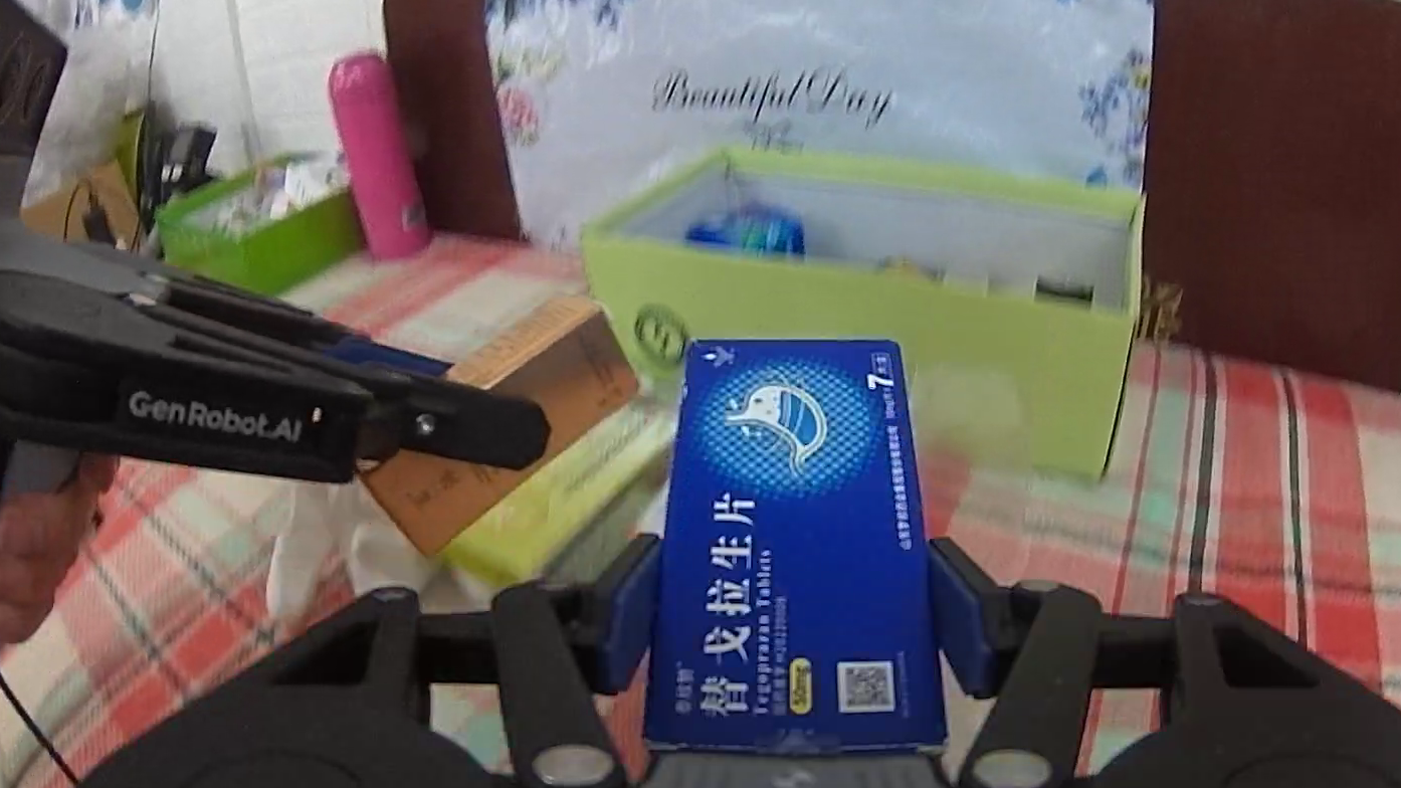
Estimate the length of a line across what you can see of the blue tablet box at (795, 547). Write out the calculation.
Physical span ≈ 5.0 cm
Edges: (660, 547), (929, 547)
Apparent span = 929 − 660 = 269 px
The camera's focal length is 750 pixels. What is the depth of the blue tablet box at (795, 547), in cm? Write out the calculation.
Depth = focal length × physical span / apparent span = 750 × 5.0 / 269 = 13.9 cm
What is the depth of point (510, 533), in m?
0.283
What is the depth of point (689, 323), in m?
0.381
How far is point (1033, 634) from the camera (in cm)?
8.3
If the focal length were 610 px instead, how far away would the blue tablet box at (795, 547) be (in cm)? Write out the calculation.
Depth = focal length × physical span / apparent span = 610 × 5.0 / 269 = 11.3 cm
